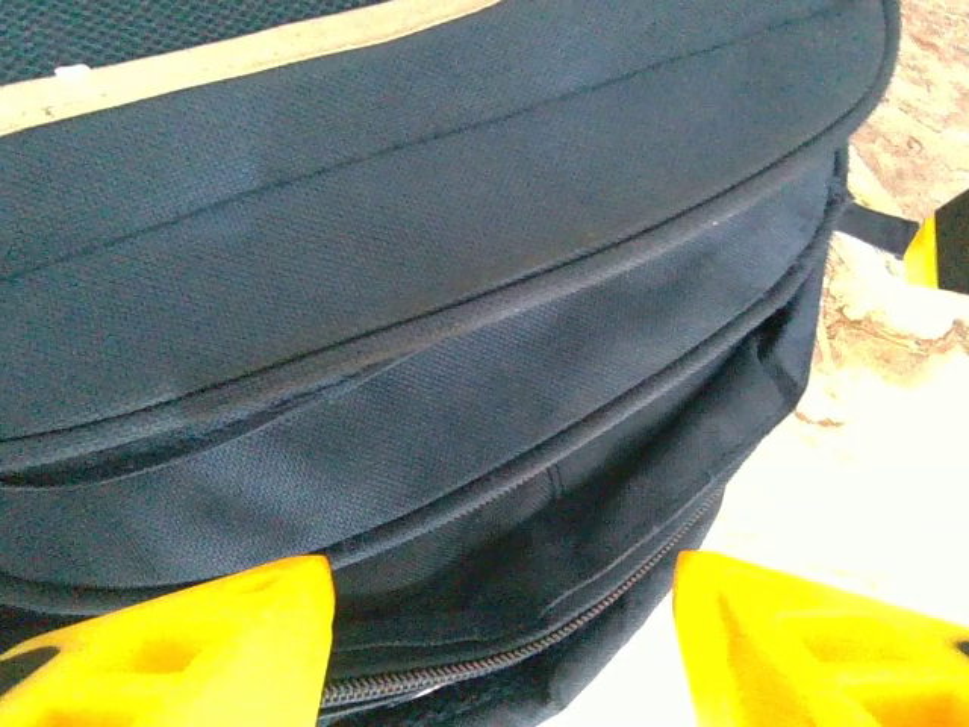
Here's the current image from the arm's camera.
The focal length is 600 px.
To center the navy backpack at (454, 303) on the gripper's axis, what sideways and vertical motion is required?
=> Shift 0.007 meters to the left and 0.035 meters up.
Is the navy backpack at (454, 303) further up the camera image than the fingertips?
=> Yes.
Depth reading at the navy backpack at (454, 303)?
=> 0.106 meters.
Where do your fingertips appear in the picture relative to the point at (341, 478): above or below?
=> The fingertips appear below the point at (341, 478) in the picture.
